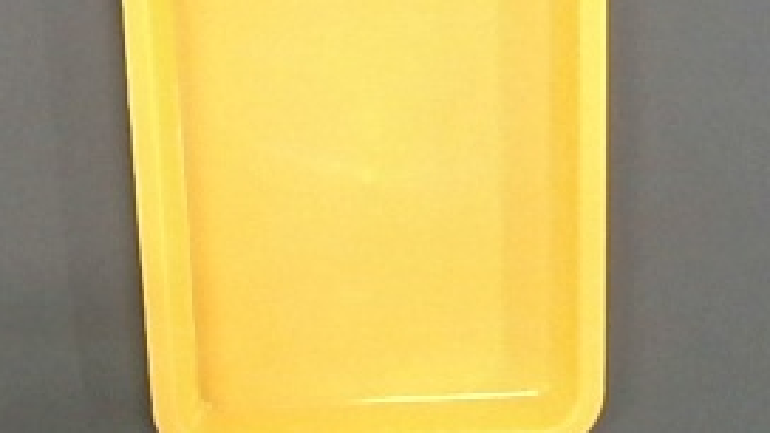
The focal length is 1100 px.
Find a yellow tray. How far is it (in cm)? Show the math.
Location: (372, 66)
Opposite edges: (137, 184), (604, 163)
Size in the image = √((604 − 137)² + (184 − 163)²) = 467 px
Physical size ≈ 26.6 cm
Depth = focal length × physical size ÷ size in the image = 1100 × 26.6 ÷ 467 = 62.7 cm
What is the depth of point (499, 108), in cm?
64.0
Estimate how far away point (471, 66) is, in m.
0.636
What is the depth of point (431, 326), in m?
0.664
